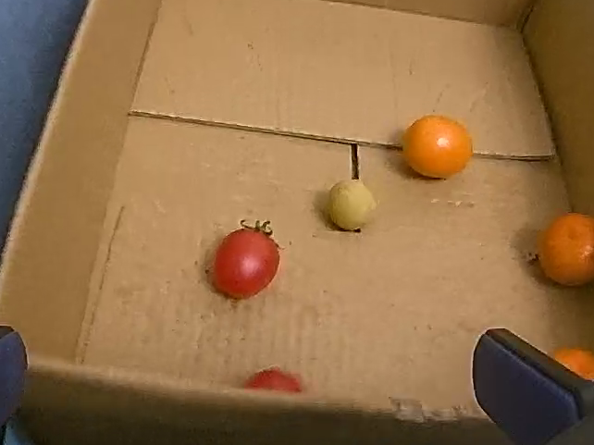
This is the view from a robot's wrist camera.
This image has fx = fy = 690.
Prompt: Should the box at [271, 18] go down or up in the frame in order to reach the orange fruit at [436, 144]?
(A) down
(B) up
Response: A

Prompt: Would you say the tomato at [245, 261] is wider than 1.7 centimetres?
(A) No
(B) Yes
Response: B

Prompt: In this wrist-camera shot, is the orange fruit at [436, 144] to the right or the left of the tomato at [245, 261]?
(A) right
(B) left
Response: A

Prompt: Judging by the photo, is the orange fruit at [436, 144] more to the left or more to the right than the box at [271, 18]?
(A) right
(B) left
Response: A

Prompt: How should the tomato at [245, 261] be displaced, using the camera's left/right, up/down and forward/back directions, so that it sits where the pale green fruit at [353, 203] is?
(A) right: 5.6 centimetres / up: 2.6 centimetres / forward: 3.5 centimetres
(B) right: 5.6 centimetres / down: 2.6 centimetres / forward: 3.5 centimetres
(C) left: 5.6 centimetres / up: 2.6 centimetres / forward: 3.5 centimetres
(D) left: 5.6 centimetres / down: 2.6 centimetres / forward: 3.5 centimetres
Response: A

